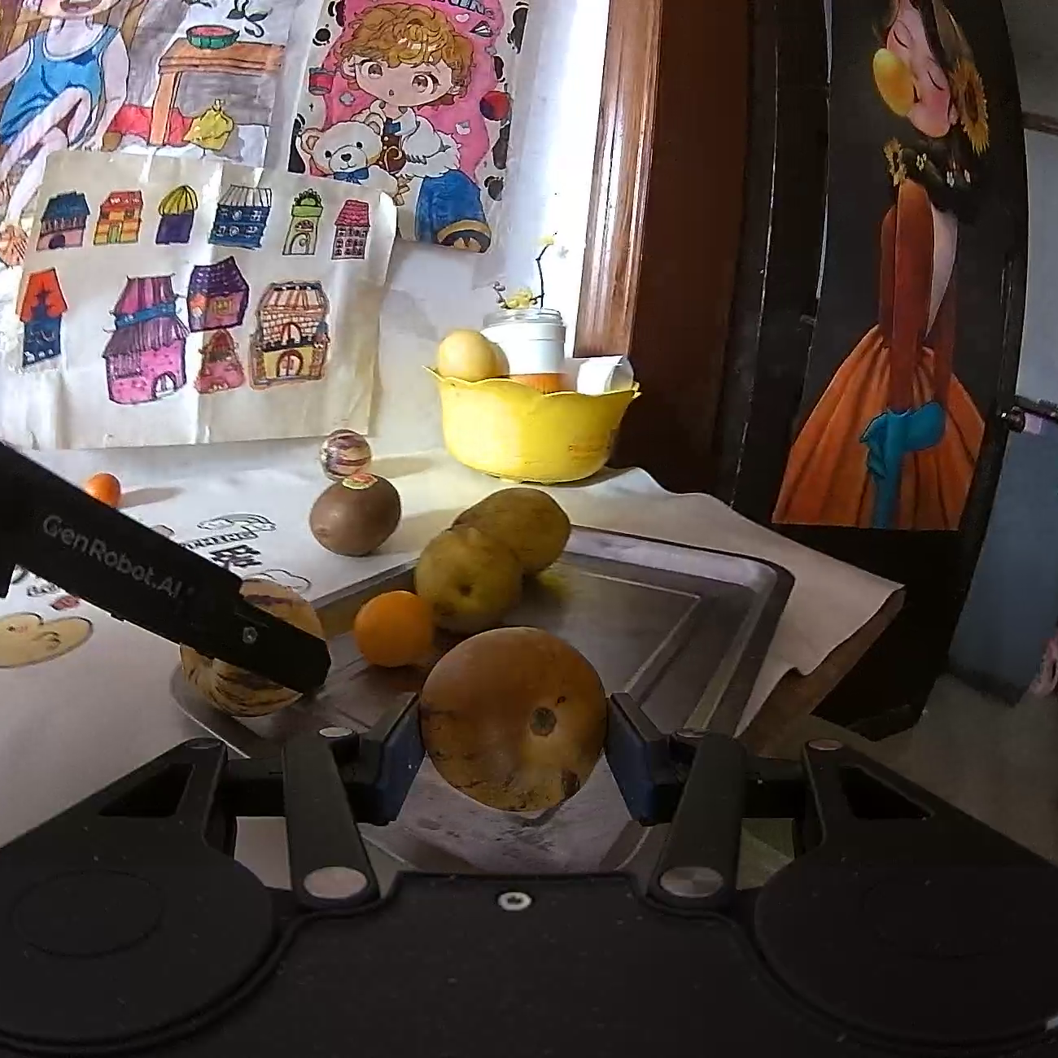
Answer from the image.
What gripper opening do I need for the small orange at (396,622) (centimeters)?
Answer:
Probably around 3.5cm.
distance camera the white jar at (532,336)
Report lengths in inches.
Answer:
Maybe 21.1in.
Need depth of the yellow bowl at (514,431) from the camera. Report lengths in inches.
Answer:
I'd say 20.9in.
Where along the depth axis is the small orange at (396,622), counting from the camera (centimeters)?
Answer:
I'd say 25.0cm.
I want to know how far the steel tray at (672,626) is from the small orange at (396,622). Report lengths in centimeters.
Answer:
That's roughly 14.5cm.
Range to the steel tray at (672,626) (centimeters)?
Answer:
It's roughly 31.0cm from the lens.
